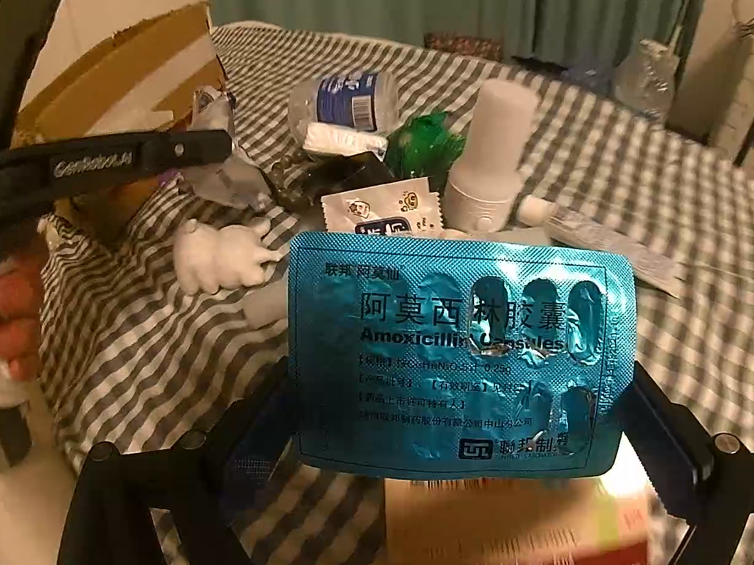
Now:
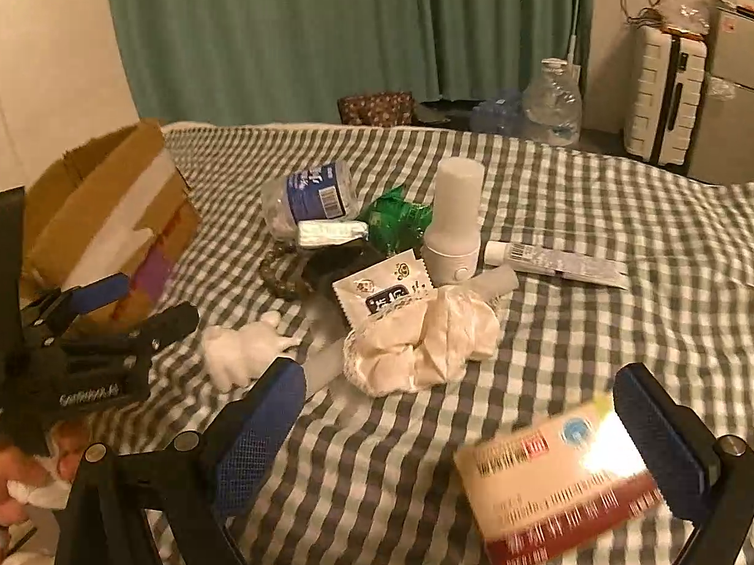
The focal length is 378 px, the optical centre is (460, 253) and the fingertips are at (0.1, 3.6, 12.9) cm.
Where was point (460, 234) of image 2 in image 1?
[493, 176]
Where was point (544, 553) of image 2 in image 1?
out of view
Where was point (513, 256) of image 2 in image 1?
[553, 220]
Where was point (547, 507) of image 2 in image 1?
[482, 554]
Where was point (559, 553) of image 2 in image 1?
out of view
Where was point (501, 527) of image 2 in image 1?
[416, 559]
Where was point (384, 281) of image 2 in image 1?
[383, 208]
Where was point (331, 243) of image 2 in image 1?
[339, 153]
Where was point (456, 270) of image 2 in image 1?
[478, 218]
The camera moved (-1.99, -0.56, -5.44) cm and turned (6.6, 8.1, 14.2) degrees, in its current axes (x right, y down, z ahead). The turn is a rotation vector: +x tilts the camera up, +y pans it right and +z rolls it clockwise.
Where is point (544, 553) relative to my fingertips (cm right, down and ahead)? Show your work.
In image 1: out of view, so can't triangulate
Estimated depth ≈ 13.2 cm
Right of the camera ≈ 3.9 cm
Down from the camera ≈ 13.9 cm
From the fingertips = (right, down, depth) − fingertips = (3.9, 13.9, 13.2) − (0.1, 3.6, 12.9) = (3.8, 10.3, 0.3) cm
If I closed now, would that point be between the fingertips? no
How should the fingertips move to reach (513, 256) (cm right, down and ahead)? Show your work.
In image 1: (553, 220)
Lens distortion: small
Corrected for the turn = (553, 220) rotated by (-6.6, -8.1, -14.2) degrees = (493, 249)
Disparity in x = 493 − 513 = -20 px
Pixels from centre = 493 − 460 = 33 px
Depth = (focal length × move right − pixels from centre × move ahead) ÷ disparity = (378 × (-1.99) − 33 × (-5.44)) ÷ (-20) = (-752.22 − (-179.52)) ÷ (-20) = -572.7 ÷ (-20) = 28.6 cm
Right of the camera = (x − centre x) × depth ÷ focal length = (513 − 460) × 28.6 ÷ 378 = 4.0 cm
Down from the camera = (y − centre y) × depth ÷ focal length = (256 − 253) × 28.6 ÷ 378 = 0.2 cm
From the fingertips = (right, down, depth) − fingertips = (4.0, 0.2, 28.6) − (0.1, 3.6, 12.9) = (3.9, -3.4, 15.7) cm
If I closed now, would that point be between the fingertips? no
